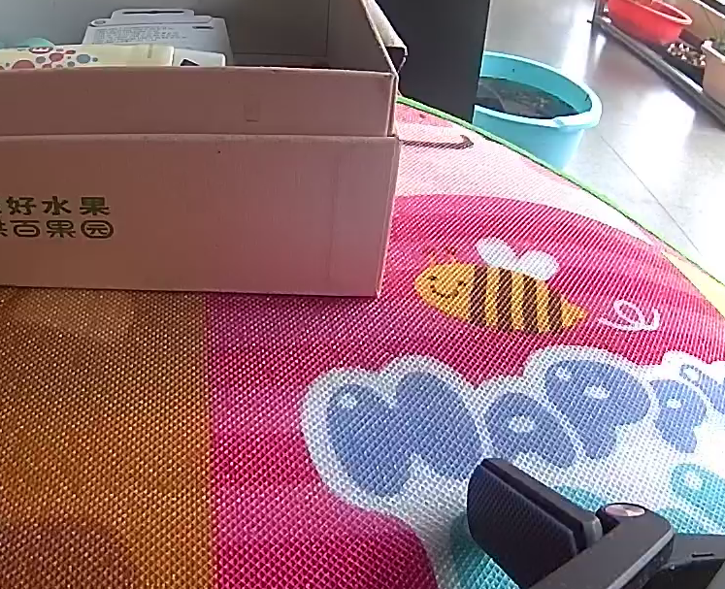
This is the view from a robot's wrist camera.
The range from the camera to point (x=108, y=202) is 181 mm.
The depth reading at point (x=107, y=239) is 188 mm.
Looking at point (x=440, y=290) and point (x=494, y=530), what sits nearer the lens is point (x=494, y=530).
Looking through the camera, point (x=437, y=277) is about 222 mm away.
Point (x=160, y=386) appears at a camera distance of 175 mm.
